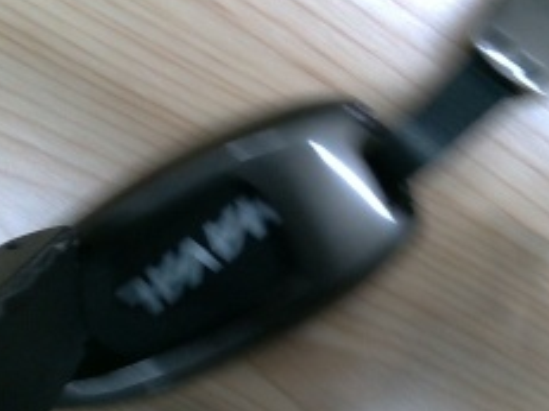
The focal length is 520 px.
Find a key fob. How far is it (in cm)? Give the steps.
Position in the image: (262, 222)
Endpoints: (173, 165), (258, 335)
Size in pixels = √((258 - 173)² + (335 - 165)²) = 190 px
True size ≈ 3.8 cm
Depth = focal length × true size / size in pixels = 520 × 3.8 / 190 = 10.4 cm
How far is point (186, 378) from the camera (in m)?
0.11
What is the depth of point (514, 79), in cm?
8.8
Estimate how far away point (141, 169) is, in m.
0.11
